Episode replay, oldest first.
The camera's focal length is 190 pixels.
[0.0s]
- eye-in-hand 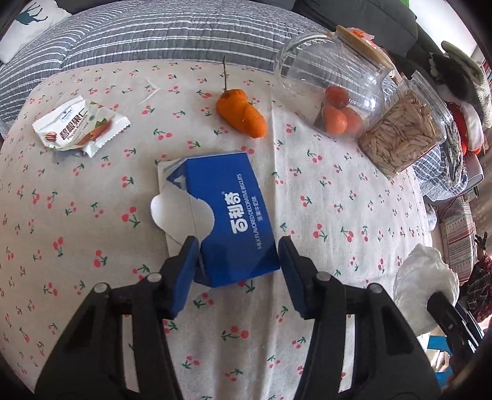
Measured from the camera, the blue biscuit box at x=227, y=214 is 12 cm away.
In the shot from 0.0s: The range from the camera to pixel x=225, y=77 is 21 cm.
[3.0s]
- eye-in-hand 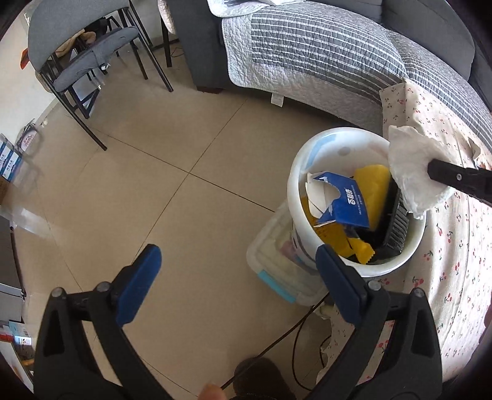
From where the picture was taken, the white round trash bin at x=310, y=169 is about 24 cm away.
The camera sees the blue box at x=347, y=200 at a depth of 19 cm.
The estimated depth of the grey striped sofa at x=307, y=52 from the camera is 38 cm.
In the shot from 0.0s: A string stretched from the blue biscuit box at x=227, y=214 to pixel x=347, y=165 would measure 16 cm.
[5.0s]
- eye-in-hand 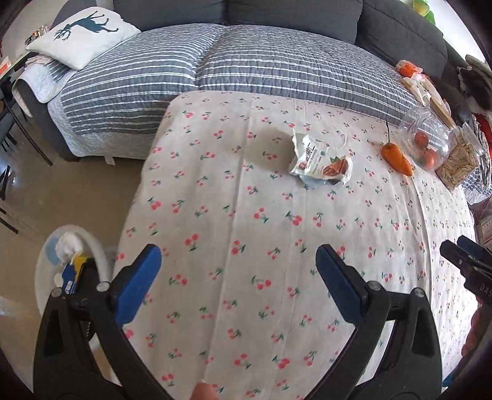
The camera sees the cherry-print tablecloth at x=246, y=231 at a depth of 19 cm.
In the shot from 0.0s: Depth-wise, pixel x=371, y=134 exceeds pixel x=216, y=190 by 8 cm.
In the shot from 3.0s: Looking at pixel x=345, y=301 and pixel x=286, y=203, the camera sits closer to pixel x=345, y=301.
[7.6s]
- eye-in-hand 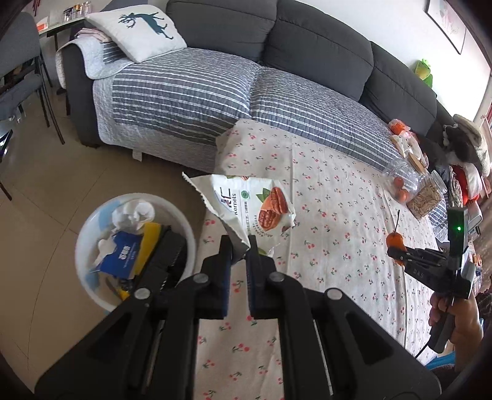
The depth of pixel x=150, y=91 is 44 cm.
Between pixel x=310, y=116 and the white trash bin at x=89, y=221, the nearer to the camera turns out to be the white trash bin at x=89, y=221.
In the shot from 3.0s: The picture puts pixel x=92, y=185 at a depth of 63 cm.
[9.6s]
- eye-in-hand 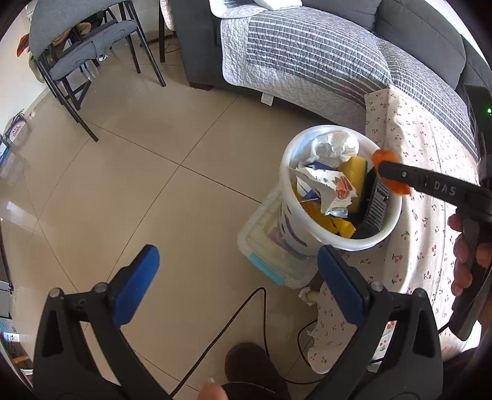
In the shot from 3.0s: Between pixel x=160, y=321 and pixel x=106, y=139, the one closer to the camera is pixel x=160, y=321.
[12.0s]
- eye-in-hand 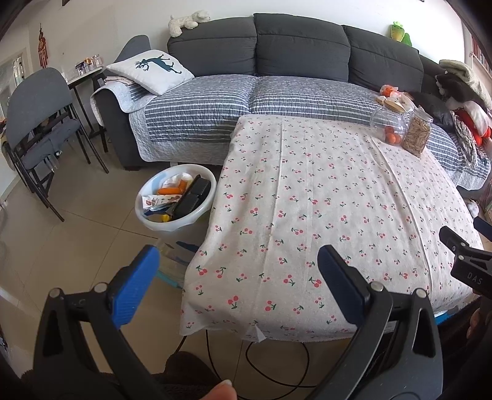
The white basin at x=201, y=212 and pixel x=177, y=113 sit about 51 cm from each other.
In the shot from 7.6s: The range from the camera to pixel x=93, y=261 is 22 cm.
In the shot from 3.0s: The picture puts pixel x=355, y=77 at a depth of 35 cm.
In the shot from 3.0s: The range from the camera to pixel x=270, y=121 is 63 cm.
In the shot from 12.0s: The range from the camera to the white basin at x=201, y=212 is 34 cm.
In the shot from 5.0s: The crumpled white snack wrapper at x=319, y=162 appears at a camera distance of 23 cm.
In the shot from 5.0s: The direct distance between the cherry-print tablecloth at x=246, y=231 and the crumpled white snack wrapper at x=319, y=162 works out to 13 cm.
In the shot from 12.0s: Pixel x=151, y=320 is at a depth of 44 cm.
